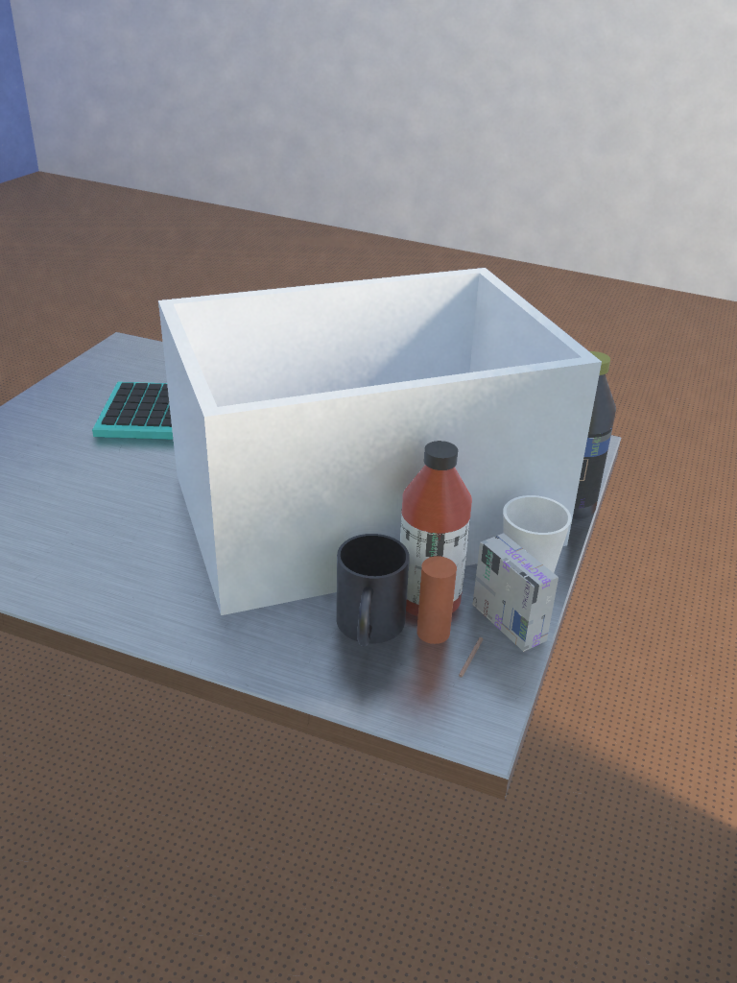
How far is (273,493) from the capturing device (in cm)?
82.4

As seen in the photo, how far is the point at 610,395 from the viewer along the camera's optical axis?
968 millimetres

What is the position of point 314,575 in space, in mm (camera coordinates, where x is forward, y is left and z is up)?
(893, 53, -82)

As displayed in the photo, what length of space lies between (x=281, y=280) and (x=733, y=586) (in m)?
2.105

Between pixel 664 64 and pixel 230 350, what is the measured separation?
277.1 centimetres

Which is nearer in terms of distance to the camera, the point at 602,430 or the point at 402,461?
the point at 402,461

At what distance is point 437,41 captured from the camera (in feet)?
11.297

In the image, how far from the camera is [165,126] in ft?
13.667

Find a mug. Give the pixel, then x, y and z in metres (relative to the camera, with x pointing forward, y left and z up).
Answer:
(371, 590), at (0.813, -0.003, -0.089)

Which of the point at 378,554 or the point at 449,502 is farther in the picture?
the point at 378,554

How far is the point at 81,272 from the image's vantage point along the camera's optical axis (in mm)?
3490

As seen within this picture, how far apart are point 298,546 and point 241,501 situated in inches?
3.22

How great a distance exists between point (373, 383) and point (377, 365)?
0.078ft

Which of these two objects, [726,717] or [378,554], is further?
[726,717]

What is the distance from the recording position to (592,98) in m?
3.298

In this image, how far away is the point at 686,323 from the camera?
10.636 ft

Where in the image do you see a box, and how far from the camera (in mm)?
(514, 591), 834 mm

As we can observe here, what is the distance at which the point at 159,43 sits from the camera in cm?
397.0

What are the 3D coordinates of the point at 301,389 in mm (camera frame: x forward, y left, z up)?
(1061, 78, 119)
